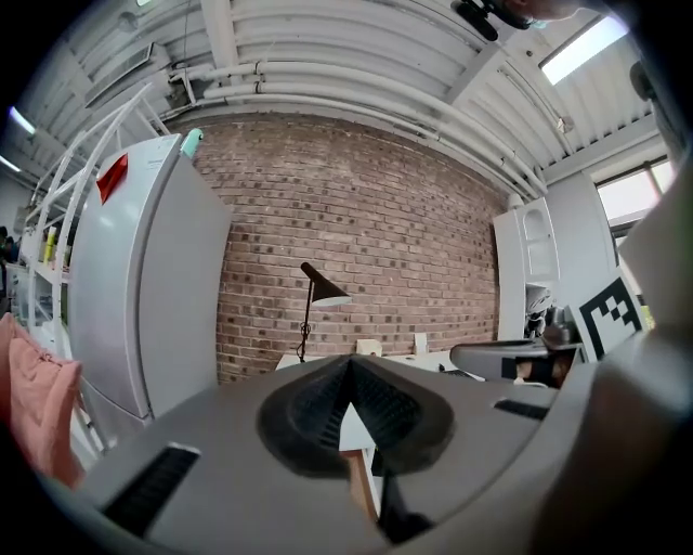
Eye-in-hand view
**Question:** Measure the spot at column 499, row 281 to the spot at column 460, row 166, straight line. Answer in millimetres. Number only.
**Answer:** 1213

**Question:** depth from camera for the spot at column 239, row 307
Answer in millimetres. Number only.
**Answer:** 777

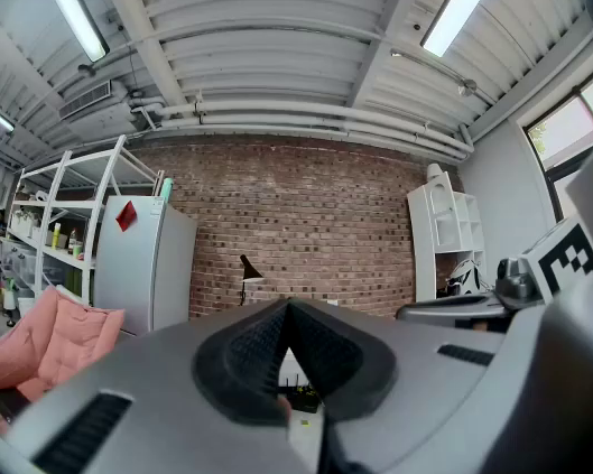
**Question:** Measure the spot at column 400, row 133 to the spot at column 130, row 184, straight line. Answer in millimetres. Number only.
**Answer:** 2923

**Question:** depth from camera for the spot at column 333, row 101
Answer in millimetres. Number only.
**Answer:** 1475

